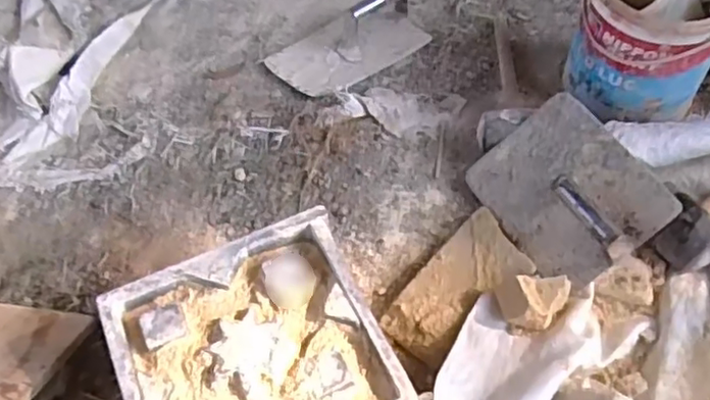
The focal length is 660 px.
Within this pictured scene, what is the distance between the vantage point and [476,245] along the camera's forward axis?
76.4 centimetres

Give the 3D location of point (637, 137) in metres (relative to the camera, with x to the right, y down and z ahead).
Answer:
(0.338, -0.075, 0.783)

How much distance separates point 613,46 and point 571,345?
1.193ft

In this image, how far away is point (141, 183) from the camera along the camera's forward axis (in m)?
0.889

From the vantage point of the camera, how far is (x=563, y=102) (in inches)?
31.58

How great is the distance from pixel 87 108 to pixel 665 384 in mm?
821

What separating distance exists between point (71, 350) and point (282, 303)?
279 mm

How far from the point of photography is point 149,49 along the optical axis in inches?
41.42

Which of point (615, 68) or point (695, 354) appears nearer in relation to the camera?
point (695, 354)

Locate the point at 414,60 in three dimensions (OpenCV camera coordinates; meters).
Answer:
(0.089, -0.207, 0.984)

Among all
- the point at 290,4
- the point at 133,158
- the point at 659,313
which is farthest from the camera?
the point at 290,4

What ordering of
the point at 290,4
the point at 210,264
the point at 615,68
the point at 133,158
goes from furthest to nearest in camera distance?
the point at 290,4
the point at 133,158
the point at 615,68
the point at 210,264

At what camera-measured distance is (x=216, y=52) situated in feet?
3.417

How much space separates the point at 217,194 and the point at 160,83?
0.241m

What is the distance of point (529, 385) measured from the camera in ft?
2.054

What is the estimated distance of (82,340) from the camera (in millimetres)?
754

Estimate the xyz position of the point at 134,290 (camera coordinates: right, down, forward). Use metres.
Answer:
(-0.211, 0.086, 0.640)

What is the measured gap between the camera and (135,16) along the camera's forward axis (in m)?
1.102

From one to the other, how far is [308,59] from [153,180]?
11.47 inches

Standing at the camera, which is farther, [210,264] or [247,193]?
[247,193]

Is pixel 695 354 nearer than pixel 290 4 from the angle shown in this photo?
Yes

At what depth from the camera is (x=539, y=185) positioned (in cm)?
79.3

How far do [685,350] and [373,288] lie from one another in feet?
1.135
